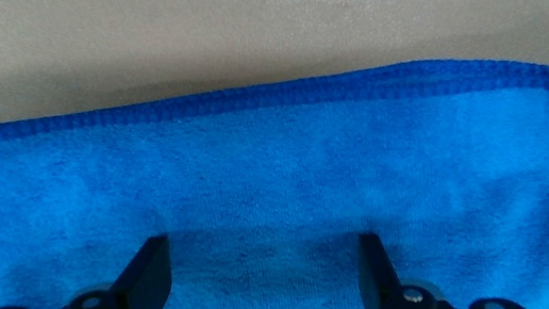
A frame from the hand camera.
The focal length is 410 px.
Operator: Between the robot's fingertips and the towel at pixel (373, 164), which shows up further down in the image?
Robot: the robot's fingertips
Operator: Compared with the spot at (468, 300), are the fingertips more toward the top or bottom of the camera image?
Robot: top
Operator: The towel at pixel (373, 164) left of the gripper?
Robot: no
